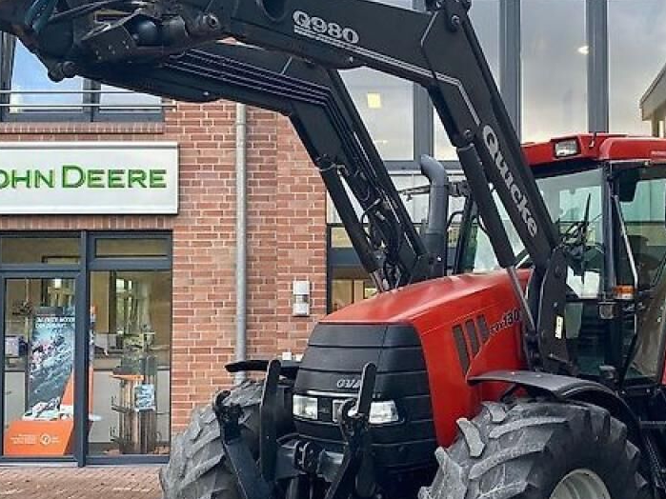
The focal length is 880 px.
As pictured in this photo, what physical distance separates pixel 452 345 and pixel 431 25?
4.86 feet

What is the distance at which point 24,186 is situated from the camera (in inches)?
371

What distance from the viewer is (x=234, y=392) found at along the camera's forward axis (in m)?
4.76

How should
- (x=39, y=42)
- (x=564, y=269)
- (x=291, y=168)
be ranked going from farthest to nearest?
(x=291, y=168), (x=564, y=269), (x=39, y=42)

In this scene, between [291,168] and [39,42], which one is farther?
[291,168]

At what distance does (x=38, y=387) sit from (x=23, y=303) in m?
0.91

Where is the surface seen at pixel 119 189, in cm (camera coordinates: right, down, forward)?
(-218, -62, 936)

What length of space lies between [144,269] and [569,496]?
21.6 feet

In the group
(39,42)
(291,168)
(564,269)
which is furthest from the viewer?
(291,168)

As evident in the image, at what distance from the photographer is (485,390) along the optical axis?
4.24 m

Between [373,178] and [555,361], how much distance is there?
1.42m

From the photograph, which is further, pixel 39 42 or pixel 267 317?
pixel 267 317

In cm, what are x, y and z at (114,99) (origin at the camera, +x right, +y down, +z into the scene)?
(-232, -160, 976)

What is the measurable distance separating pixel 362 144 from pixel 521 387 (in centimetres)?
159

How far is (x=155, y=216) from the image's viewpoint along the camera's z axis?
31.0 ft

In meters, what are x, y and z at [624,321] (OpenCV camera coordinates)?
(1.61, 0.40, 4.77)

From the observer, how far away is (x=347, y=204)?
4879 mm

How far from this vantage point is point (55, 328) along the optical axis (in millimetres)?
9771

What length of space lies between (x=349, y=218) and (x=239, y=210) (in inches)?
178

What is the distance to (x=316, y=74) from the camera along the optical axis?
4.65m

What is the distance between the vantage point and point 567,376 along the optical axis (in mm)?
4198

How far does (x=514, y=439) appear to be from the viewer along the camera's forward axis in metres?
3.52

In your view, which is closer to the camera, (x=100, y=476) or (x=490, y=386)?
(x=490, y=386)
